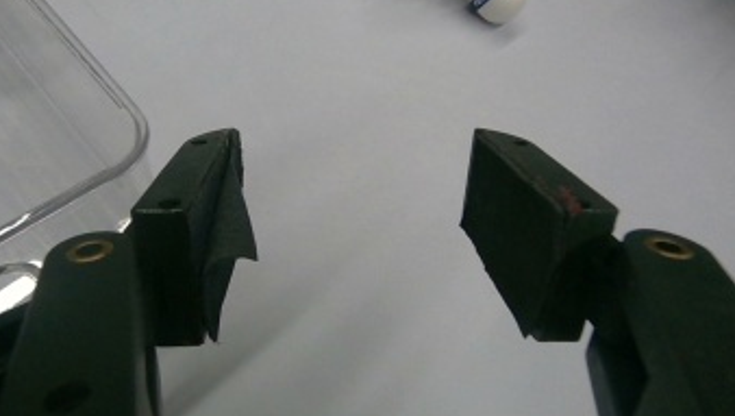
1. What's the range from the camera to the point at <64, 123>?
169 millimeters
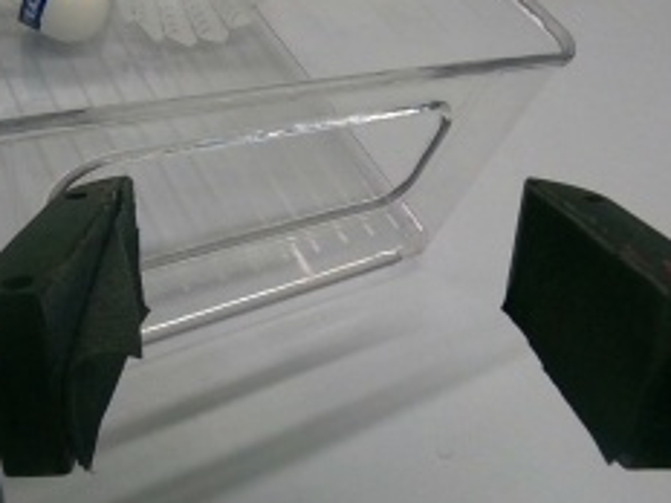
2. What's the range from the camera to the point at <582, 487>?
168 millimeters
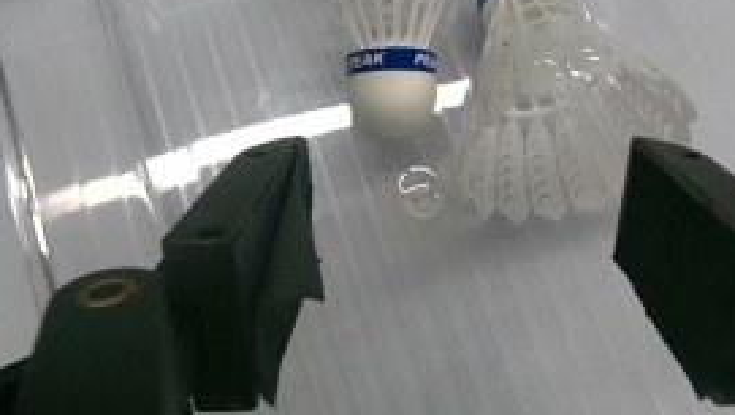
3. What's the range from the camera to the point at <307, 343>?
173 millimeters
